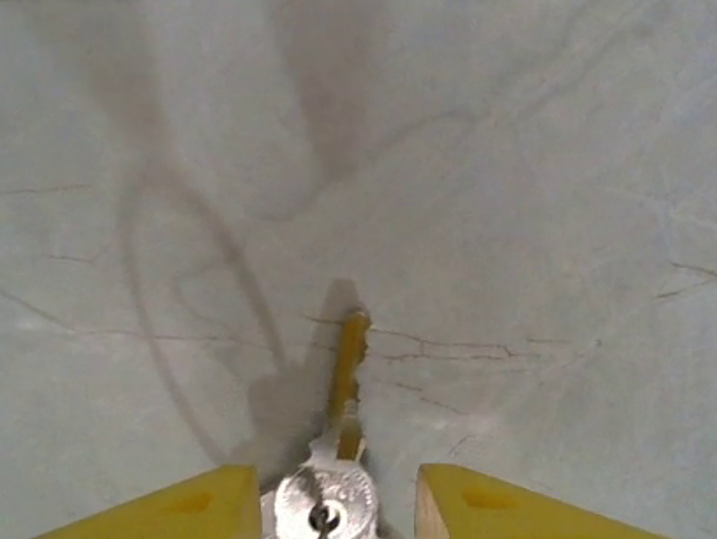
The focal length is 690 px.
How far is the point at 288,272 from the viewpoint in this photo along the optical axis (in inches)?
4.06

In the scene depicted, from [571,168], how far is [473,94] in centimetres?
1.7

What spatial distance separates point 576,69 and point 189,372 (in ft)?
0.238

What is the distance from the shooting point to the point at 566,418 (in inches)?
4.33

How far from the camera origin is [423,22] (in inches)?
3.59

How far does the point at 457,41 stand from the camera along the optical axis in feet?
0.301

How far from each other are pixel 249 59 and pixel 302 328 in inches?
1.59

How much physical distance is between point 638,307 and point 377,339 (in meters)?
0.039

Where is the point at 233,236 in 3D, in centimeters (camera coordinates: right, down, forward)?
(-1.9, -0.5, 10.2)

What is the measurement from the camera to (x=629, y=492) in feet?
0.374

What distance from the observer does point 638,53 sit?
0.092m

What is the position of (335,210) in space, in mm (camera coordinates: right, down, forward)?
(-3, -9, 100)

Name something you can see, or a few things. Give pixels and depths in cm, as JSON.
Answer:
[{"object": "key", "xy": [346, 381], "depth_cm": 10.8}]

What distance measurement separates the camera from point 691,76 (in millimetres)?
93

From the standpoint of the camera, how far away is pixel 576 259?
0.333 ft

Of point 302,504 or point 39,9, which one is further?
point 302,504
